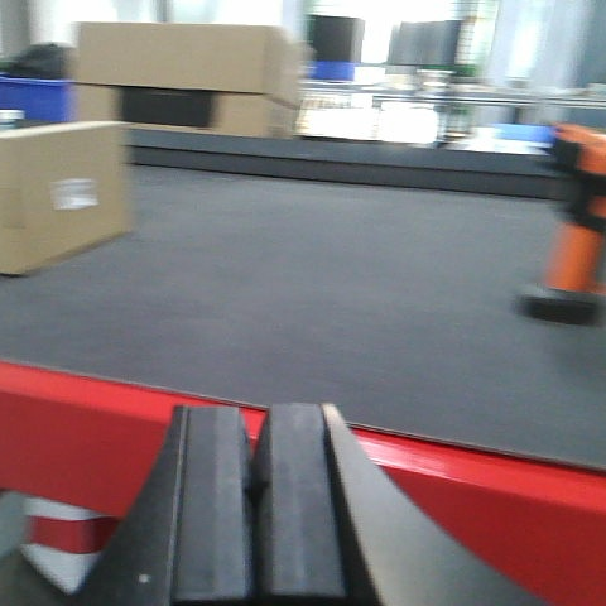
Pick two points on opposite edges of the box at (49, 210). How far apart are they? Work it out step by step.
True size ≈ 14.3 cm
Edges: (44, 127), (52, 260)
Size in the image = √((52 − 44)² + (260 − 127)²) = 133 px
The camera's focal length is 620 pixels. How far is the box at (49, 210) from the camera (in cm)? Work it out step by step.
Depth = focal length × true size ÷ size in the image = 620 × 14.3 ÷ 133 = 66.7 cm
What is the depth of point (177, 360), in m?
0.496
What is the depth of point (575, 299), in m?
0.581
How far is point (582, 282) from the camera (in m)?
0.582
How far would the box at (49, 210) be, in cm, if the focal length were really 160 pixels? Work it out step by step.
Depth = focal length × true size ÷ size in the image = 160 × 14.3 ÷ 133 = 17.2 cm
